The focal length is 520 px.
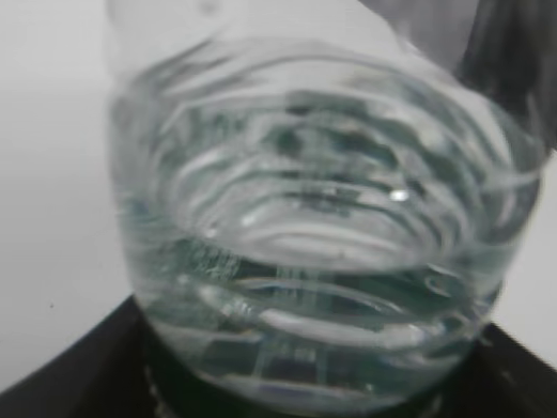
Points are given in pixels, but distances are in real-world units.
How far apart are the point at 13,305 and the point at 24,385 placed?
0.341 feet

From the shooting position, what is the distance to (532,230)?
8.85 inches

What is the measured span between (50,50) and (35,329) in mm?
232

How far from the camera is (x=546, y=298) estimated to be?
19.2 centimetres

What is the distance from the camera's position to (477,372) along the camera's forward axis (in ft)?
0.281

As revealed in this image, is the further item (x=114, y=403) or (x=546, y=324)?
(x=546, y=324)

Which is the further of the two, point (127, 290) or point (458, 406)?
point (127, 290)

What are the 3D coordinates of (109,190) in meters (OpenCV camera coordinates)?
(-0.071, -0.008, 0.222)

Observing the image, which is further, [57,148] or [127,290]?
[57,148]

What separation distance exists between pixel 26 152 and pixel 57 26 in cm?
17.2

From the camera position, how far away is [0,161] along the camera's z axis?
0.769 feet

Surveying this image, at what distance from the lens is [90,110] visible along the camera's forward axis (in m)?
0.277

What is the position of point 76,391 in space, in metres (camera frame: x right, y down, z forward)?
(-0.028, 0.026, 0.076)

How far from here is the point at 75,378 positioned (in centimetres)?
8.0

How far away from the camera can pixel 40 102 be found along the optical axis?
0.281 meters

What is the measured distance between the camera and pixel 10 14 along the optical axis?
0.385 meters

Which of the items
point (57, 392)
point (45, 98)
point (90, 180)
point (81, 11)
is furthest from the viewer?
point (81, 11)

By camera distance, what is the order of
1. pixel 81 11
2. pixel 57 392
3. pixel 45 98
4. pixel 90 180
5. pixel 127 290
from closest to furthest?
pixel 57 392, pixel 127 290, pixel 90 180, pixel 45 98, pixel 81 11

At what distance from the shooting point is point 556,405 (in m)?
0.073

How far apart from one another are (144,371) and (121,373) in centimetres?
1.2

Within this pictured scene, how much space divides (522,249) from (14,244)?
0.194 metres

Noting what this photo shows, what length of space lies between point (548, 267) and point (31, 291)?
0.615 feet

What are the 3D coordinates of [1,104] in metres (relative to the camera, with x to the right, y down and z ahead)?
(-0.144, -0.055, 0.276)
